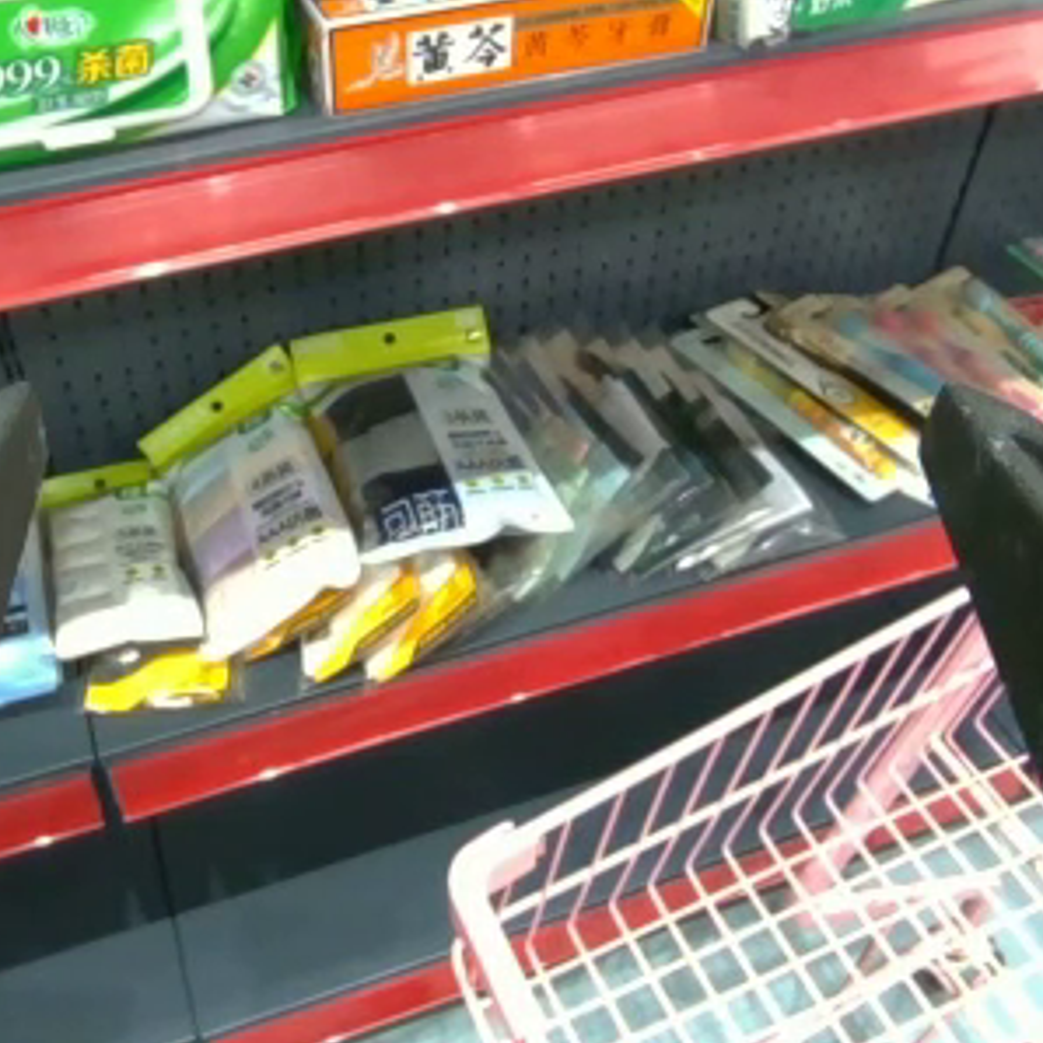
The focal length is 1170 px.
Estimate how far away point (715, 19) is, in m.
0.54
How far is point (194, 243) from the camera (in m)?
0.49
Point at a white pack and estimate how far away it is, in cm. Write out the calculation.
Pixel: (124, 603)
Edges: (51, 570), (176, 548)
Size in pixels = sqrt((176 - 51)^2 + (570 - 548)^2) = 127 px
Physical size: about 8.6 cm
Distance from the camera = focal length * physical size / size in pixels = 1170 * 8.6 / 127 = 79.2 cm
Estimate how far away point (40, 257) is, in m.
0.48
